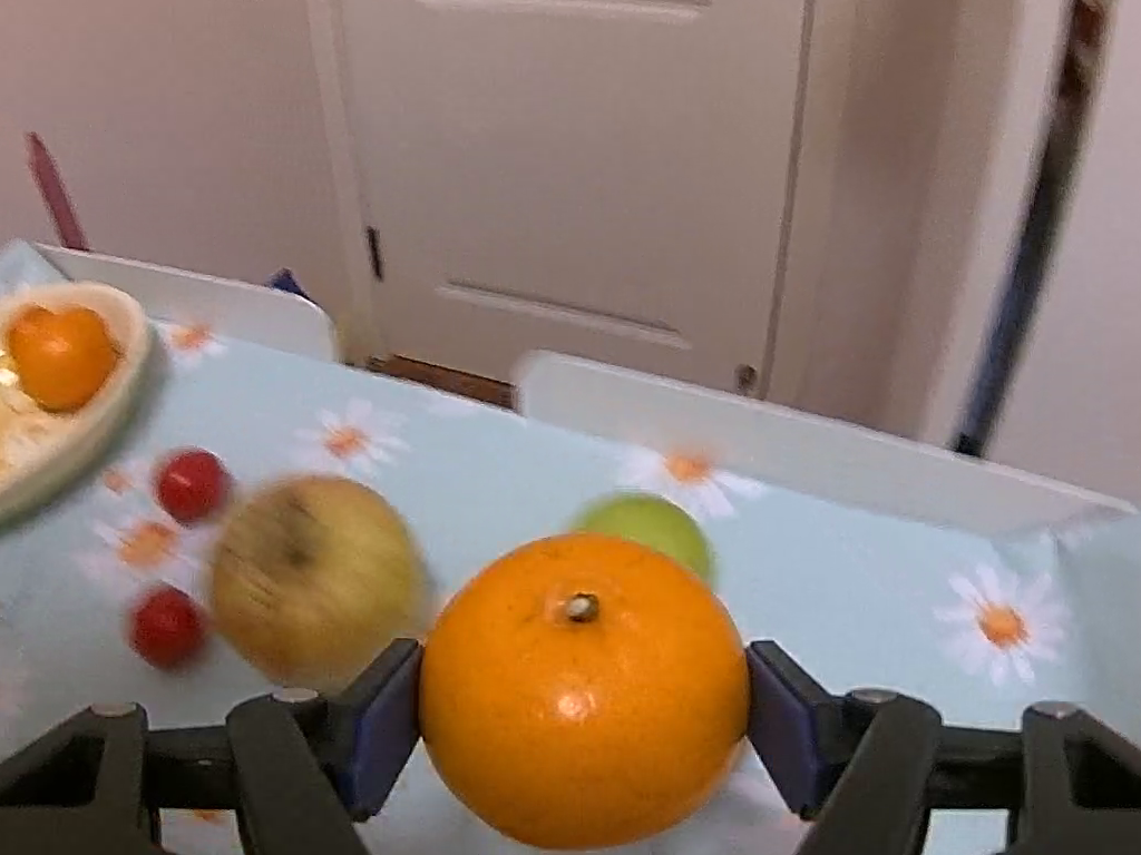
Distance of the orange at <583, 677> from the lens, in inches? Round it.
roughly 5 in
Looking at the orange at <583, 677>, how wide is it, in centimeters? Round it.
roughly 5 cm
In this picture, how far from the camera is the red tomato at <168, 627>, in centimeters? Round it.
roughly 27 cm
